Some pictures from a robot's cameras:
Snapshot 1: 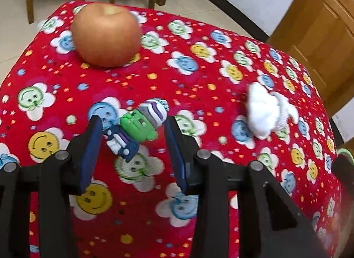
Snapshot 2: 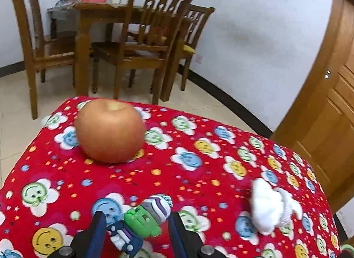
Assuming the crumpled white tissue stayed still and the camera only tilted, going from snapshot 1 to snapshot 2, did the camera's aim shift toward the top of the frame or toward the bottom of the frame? Toward the top of the frame.
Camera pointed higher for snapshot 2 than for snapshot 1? Yes.
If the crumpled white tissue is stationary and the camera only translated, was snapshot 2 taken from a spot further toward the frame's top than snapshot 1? Yes.
